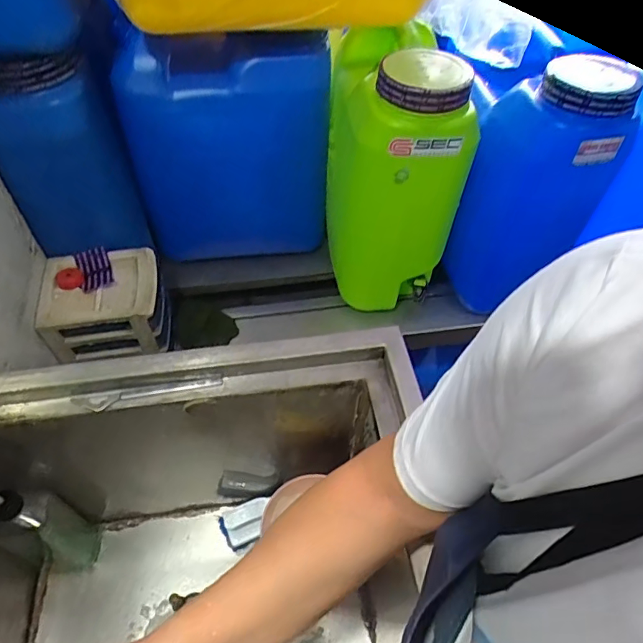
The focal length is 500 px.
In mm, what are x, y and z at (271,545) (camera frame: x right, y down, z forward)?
(-39, 174, 390)

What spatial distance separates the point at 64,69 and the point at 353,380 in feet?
1.77

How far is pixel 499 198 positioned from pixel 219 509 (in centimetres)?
70.4

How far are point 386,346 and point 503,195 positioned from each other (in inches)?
13.59

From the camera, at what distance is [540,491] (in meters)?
0.23

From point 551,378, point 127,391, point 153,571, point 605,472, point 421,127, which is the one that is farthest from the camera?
point 153,571

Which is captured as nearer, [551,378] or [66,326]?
[551,378]

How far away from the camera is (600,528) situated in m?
0.20

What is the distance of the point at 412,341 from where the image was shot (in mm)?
977

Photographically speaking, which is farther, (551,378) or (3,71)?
(3,71)

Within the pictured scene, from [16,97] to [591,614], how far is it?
77.9 centimetres

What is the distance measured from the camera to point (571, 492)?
22.0cm

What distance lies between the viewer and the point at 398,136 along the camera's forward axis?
67.5 centimetres

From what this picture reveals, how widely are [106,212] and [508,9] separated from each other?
2.363 ft

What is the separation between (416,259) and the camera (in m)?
0.91

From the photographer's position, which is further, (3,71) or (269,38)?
(269,38)

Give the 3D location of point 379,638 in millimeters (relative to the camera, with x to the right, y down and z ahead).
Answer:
(93, 506, 798)

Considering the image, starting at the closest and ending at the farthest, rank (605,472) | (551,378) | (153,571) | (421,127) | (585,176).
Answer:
(605,472), (551,378), (421,127), (585,176), (153,571)

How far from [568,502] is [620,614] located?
43mm

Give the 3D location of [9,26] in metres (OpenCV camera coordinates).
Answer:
(-0.349, -0.330, 0.559)

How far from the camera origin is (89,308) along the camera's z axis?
74.4 centimetres

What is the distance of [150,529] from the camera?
0.86m

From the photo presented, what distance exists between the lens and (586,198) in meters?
0.76
